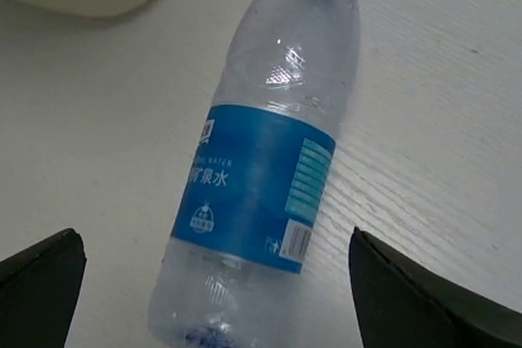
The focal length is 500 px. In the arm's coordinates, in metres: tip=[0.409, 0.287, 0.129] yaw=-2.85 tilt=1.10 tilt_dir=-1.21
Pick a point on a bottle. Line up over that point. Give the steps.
Bottle: at (226, 296)
Going straight down, the gripper lands at: (237, 255)
Error right in the picture: about -0.005 m
Error up in the picture: about -0.017 m
Picture right, in the arm's axes = (cos(yaw), sin(yaw)) = (cos(-2.85), sin(-2.85)) = (-0.958, -0.287)
Picture up, in the arm's axes = (-sin(yaw), cos(yaw)) = (0.287, -0.958)
Move = error right * picture right + error up * picture up = -0.005 * (-0.958, -0.287) + (-0.017) * (0.287, -0.958) = (0.000, 0.018) m
Target = tip + move = (0.409, 0.287) + (0.000, 0.018) = (0.409, 0.305) m
Distance to move = sqrt(0.000^2 + 0.018^2) = 0.018 m
Lined up before the move (within 0.02 m)? 0.018 < 0.02, so yes
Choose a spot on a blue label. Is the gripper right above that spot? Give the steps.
Blue label: at (262, 162)
Going straight down, the gripper lands at: (237, 255)
Error right in the picture: about 0.011 m
Error up in the picture: about 0.039 m
Picture right, in the arm's axes = (cos(yaw), sin(yaw)) = (cos(-2.85), sin(-2.85)) = (-0.958, -0.287)
Picture up, in the arm's axes = (-sin(yaw), cos(yaw)) = (0.287, -0.958)
Move = error right * picture right + error up * picture up = 0.011 * (-0.958, -0.287) + 0.039 * (0.287, -0.958) = (0.001, -0.041) m
Target = tip + move = (0.409, 0.287) + (0.001, -0.041) = (0.410, 0.246) m
Distance to move = sqrt(0.001^2 + (-0.041)^2) = 0.041 m
Lined up (within 0.02 m)? 0.041 >= 0.02, so no
